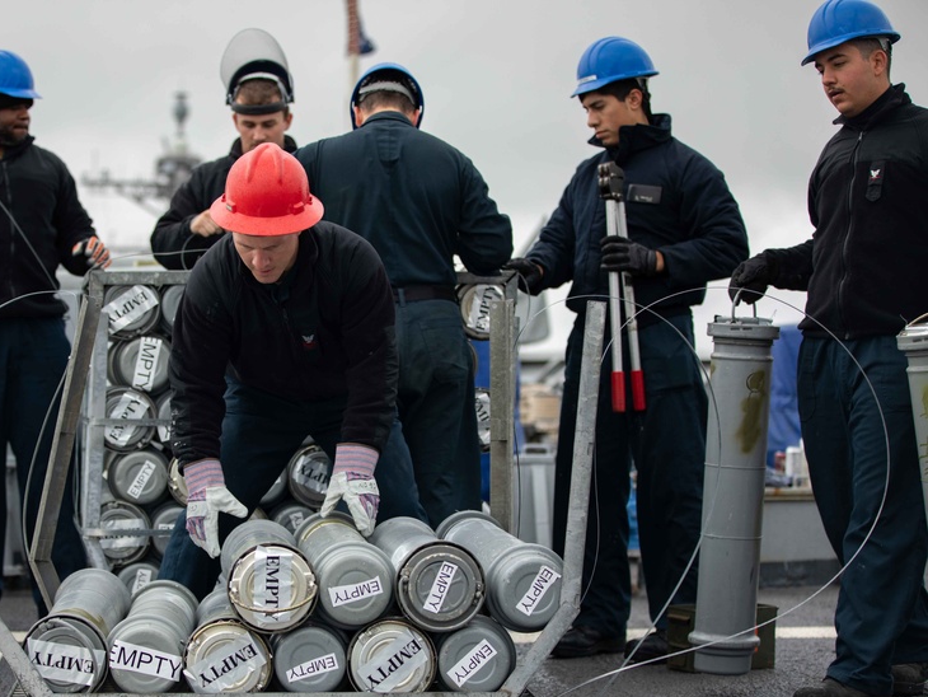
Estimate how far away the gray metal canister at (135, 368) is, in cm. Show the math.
Edges: (109, 364), (168, 364)
Actual span ≈ 27.0 cm
Apparent span = 168 - 109 = 59 px
Focal length ≈ 1270 px
Distance = focal length × actual span / apparent span = 1270 × 27.0 / 59 = 581.2 cm
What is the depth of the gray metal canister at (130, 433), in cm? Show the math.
Edges: (129, 388), (129, 450)
Actual span ≈ 27.9 cm
Apparent span = 450 - 388 = 62 px
Distance = focal length × actual span / apparent span = 1270 × 27.9 / 62 = 571.5 cm
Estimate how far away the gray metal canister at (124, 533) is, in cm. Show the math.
Edges: (118, 500), (118, 566)
Actual span ≈ 29.4 cm
Apparent span = 566 - 500 = 66 px
Distance = focal length × actual span / apparent span = 1270 × 29.4 / 66 = 565.7 cm
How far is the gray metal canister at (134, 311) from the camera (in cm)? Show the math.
Edges: (103, 310), (158, 310)
Actual span ≈ 24.7 cm
Apparent span = 158 - 103 = 55 px
Distance = focal length × actual span / apparent span = 1270 × 24.7 / 55 = 570.3 cm
